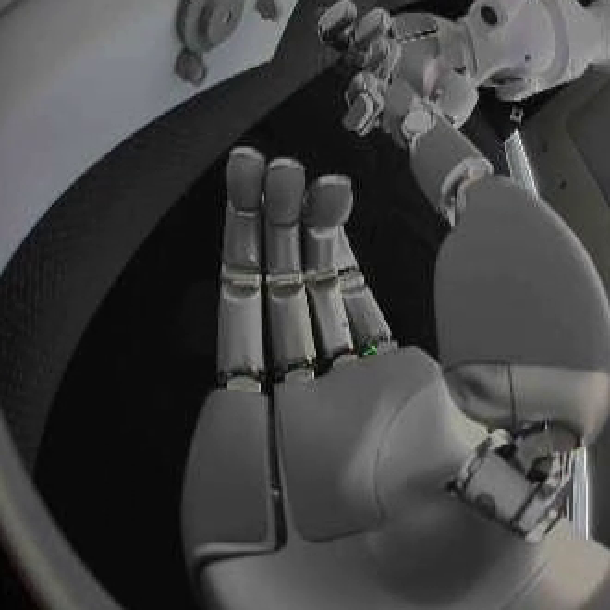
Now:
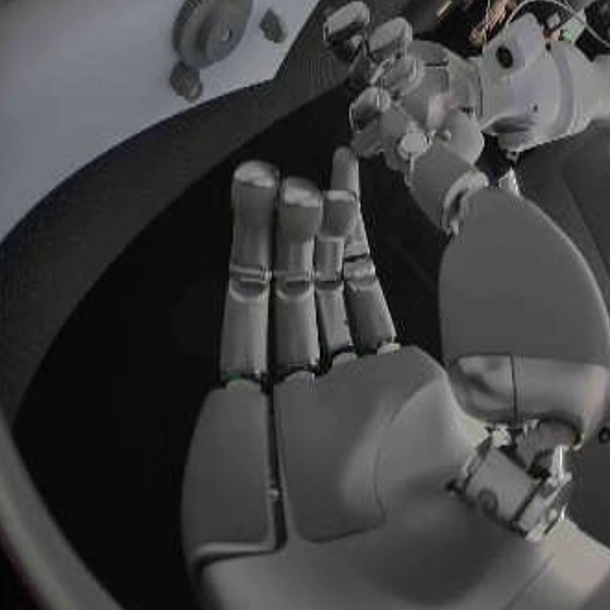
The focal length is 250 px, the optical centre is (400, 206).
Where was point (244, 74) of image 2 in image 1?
[246, 55]
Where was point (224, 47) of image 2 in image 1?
[225, 29]
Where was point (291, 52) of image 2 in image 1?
[287, 29]
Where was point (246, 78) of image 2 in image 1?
[248, 58]
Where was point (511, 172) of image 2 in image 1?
[516, 134]
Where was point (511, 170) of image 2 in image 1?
[516, 132]
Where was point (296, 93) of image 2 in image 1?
[295, 71]
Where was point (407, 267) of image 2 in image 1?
[417, 233]
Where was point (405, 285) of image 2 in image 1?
[417, 251]
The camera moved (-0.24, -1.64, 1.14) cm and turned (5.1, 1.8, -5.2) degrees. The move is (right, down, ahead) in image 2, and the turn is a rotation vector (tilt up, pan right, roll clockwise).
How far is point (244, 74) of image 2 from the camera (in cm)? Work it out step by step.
Same point in image 1: (246, 55)
Lens distortion: too large to triangulate
Estimated depth: about 22.1 cm
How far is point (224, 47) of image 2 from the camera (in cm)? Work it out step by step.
Same point in image 1: (225, 29)
Lens distortion: too large to triangulate
Estimated depth: about 13.2 cm
